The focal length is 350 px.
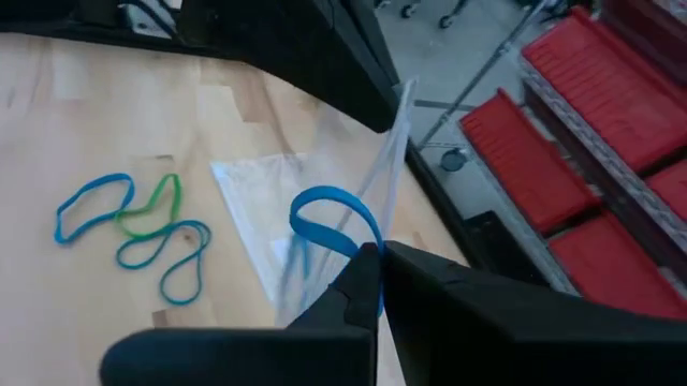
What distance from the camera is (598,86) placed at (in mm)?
1050

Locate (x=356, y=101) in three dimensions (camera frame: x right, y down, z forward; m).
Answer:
(0.004, -0.033, 0.121)

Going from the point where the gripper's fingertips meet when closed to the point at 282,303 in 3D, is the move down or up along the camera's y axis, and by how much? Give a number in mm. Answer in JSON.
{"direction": "down", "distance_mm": 79}

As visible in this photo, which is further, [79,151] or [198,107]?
[198,107]

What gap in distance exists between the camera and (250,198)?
363mm

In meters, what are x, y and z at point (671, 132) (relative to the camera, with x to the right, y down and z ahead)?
(0.884, -0.170, 0.932)

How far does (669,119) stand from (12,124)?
1.347 metres

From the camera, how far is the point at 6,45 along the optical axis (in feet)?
1.132

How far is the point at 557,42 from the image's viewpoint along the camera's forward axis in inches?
45.11

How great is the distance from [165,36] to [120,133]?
0.535ft

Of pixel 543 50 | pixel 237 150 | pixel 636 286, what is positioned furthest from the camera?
pixel 543 50

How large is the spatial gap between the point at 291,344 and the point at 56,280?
0.975 feet

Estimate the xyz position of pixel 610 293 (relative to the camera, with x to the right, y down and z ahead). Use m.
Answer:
(0.801, 0.297, 1.038)

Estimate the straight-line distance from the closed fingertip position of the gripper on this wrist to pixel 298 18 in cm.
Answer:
7.9

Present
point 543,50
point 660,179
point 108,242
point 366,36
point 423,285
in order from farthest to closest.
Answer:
point 543,50 → point 660,179 → point 108,242 → point 366,36 → point 423,285

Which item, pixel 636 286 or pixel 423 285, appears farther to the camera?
pixel 636 286

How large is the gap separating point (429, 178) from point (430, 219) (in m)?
0.064

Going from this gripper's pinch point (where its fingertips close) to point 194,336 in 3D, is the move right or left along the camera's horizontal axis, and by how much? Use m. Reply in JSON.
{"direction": "left", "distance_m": 0.026}

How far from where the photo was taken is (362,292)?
7.2 centimetres

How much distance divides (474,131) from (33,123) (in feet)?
4.465

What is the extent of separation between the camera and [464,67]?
123.71 inches

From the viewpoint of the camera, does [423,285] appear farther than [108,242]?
No

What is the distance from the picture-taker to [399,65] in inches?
100.24

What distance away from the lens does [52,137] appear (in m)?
0.309

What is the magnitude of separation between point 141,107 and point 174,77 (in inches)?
2.76

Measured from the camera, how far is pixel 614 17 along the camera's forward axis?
1.069 meters

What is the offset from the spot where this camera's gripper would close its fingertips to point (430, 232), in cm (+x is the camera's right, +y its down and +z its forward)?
(10.3, 3.0, 34.9)
